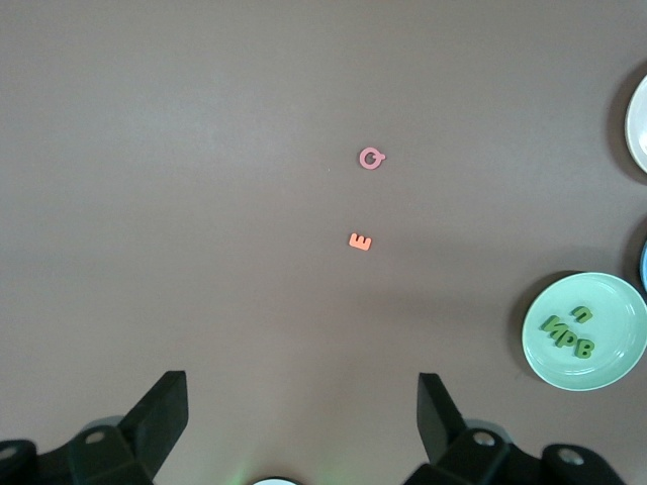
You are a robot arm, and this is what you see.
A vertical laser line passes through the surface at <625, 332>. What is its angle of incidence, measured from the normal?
25 deg.
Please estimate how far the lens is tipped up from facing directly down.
9 deg.
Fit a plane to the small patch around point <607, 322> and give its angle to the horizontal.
3 deg.
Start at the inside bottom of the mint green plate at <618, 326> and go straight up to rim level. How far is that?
2.0 cm.
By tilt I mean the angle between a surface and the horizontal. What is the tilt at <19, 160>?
0 deg.
